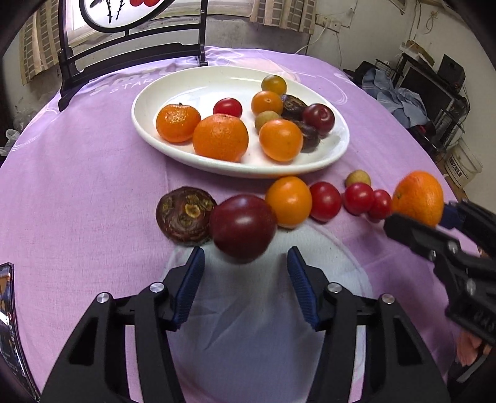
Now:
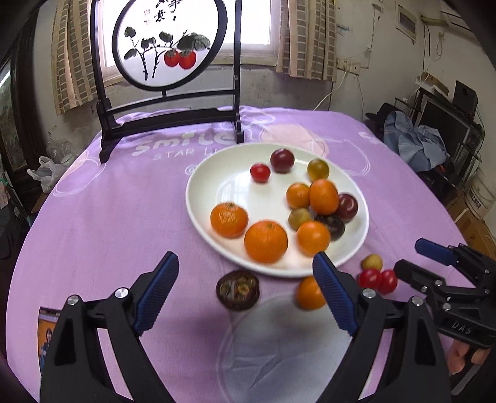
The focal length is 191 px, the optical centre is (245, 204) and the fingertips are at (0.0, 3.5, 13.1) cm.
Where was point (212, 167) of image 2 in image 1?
[168, 84]
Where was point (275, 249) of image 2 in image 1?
[231, 141]
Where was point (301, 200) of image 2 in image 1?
[269, 107]
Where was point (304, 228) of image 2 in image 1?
[269, 125]
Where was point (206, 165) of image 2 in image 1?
[161, 82]
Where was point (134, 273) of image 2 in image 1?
[72, 197]
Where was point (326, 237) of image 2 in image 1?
[298, 136]
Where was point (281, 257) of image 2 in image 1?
[241, 156]
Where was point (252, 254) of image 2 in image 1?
[203, 148]
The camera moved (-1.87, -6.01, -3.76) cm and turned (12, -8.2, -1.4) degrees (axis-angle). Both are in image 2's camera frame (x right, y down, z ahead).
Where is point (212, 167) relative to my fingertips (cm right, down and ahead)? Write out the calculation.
Same point in image 1: (168, 84)
Lens distortion: too large to triangulate
Depth ~ 29.0 cm
Right of the camera = (x - centre x) * depth / focal length = (212 - 245) * 29.0 / 191 = -5.0 cm
Down from the camera = (y - centre y) * depth / focal length = (167 - 204) * 29.0 / 191 = -5.6 cm
From the fingertips = (right, down, depth) - fingertips = (-5.0, -5.6, 29.0) - (0.0, 3.5, 13.1) = (-5.0, -9.1, 15.9) cm
Between the fingers? no
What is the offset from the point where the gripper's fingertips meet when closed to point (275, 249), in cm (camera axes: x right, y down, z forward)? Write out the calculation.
Same point in image 1: (231, 141)
Lens distortion: small
With the camera's turn undone = (231, 141) rotated by (-12, 8.2, 1.4) degrees = (259, 183)
Shift in y = 183 - 249 = -66 px
Pixels from centre = 183 - 204 = -21 px
Depth = (focal length * move down - pixels from centre * move ahead) / shift = (191 * (-6.01) - (-21) * (-3.76)) / (-66) = (-1147.91 - 78.96) / (-66) = -1226.87 / (-66) = 18.6 cm
Right of the camera = (x - centre x) * depth / focal length = (275 - 245) * 18.6 / 191 = 2.9 cm
Down from the camera = (y - centre y) * depth / focal length = (249 - 204) * 18.6 / 191 = 4.4 cm
From the fingertips = (right, down, depth) - fingertips = (2.9, 4.4, 18.6) - (0.0, 3.5, 13.1) = (2.9, 0.9, 5.5) cm
Between the fingers? no
